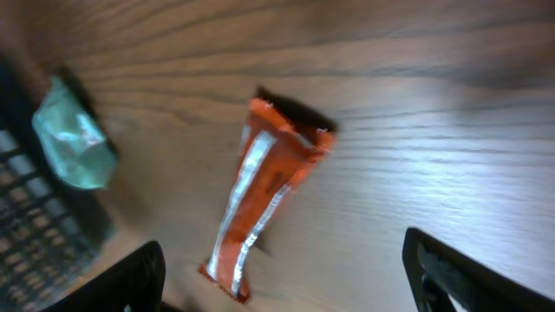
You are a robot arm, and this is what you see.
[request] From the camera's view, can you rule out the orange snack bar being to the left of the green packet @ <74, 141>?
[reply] Yes.
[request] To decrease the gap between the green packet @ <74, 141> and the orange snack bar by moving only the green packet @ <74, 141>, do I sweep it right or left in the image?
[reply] Right.
